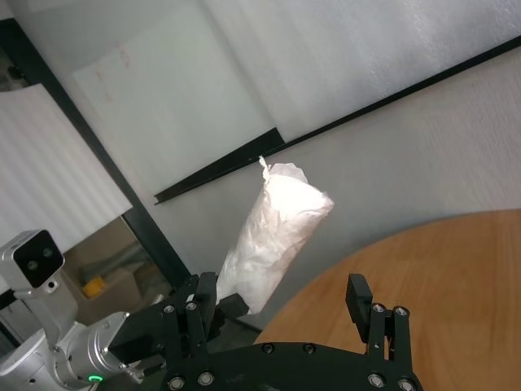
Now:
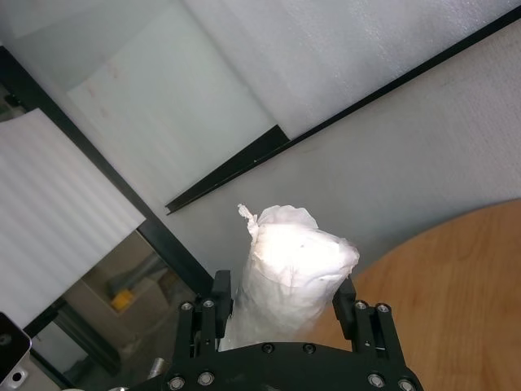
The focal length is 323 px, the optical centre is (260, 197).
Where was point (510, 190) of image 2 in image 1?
[465, 205]
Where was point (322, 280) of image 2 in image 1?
[308, 214]
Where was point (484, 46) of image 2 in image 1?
[453, 82]
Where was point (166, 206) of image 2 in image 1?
[155, 196]
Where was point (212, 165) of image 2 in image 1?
[208, 160]
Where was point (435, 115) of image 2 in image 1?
[411, 134]
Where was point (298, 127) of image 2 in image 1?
[293, 131]
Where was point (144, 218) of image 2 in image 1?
[131, 206]
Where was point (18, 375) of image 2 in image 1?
[52, 283]
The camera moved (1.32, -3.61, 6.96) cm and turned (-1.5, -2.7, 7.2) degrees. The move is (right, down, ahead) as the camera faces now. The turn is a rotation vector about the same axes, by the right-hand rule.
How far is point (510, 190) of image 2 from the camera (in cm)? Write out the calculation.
Match in image 1: (465, 205)
Lens distortion: small
With the camera's turn undone = (465, 205) rotated by (1.5, 2.7, -7.2) degrees = (486, 169)
Disparity in x = 486 − 510 = -24 px
Pixels from centre = 486 − 260 = 226 px
Depth = (focal length × move right − pixels from centre × move ahead) / disparity = (323 × 1.32 − 226 × 6.96) / (-24) = (426.36 − 1572.96) / (-24) = -1146.6 / (-24) = 47.8 cm
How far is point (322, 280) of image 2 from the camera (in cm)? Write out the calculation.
Match in image 1: (308, 214)
Lens distortion: small
With the camera's turn undone = (308, 214) rotated by (1.5, 2.7, -7.2) degrees = (325, 199)
Disparity in y = 199 − 280 = -81 px
Pixels from centre = 199 − 197 = 2 px
Depth = (focal length × move down − pixels from centre × move ahead) / disparity = (323 × (-3.61) − 2 × 6.96) / (-81) = (-1166.03 − 13.92) / (-81) = -1179.95 / (-81) = 14.6 cm
